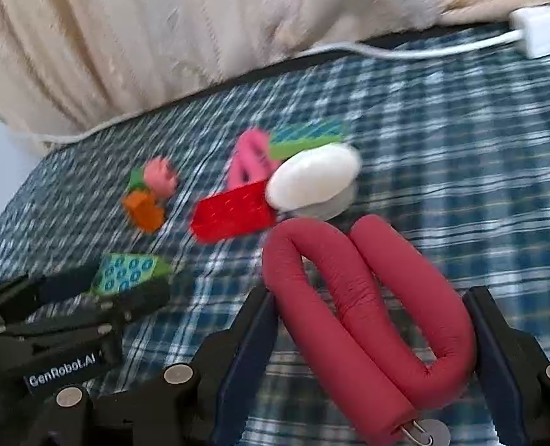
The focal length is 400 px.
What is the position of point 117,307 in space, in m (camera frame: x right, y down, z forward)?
(-0.083, 0.044, 0.195)

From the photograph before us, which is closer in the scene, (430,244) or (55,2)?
(430,244)

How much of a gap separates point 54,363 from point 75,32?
23.78 inches

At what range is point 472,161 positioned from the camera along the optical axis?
0.242 metres

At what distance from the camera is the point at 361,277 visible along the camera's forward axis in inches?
4.58

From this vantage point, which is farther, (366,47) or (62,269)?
(366,47)

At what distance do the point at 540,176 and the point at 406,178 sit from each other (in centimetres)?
9.1

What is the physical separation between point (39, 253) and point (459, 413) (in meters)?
0.499

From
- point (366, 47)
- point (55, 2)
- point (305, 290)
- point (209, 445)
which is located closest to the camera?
point (209, 445)

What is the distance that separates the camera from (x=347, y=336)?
0.343ft

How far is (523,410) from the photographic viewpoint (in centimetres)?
6.1

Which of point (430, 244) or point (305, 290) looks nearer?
point (305, 290)

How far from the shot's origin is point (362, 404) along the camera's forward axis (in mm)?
90

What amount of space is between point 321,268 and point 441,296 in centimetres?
3.9

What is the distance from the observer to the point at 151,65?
569mm

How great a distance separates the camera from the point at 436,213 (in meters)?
0.227

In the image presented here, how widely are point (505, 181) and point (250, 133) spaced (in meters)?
0.220

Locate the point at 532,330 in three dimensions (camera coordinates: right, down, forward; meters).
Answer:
(0.114, 0.052, 0.151)

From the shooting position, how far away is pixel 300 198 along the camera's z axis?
0.262m

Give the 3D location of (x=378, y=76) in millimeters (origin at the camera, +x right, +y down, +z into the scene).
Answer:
(103, -152, 385)

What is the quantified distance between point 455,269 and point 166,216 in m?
0.262

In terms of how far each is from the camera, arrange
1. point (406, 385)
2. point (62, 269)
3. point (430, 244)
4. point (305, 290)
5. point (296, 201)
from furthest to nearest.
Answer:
point (62, 269) → point (296, 201) → point (430, 244) → point (305, 290) → point (406, 385)

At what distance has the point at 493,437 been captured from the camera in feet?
0.427
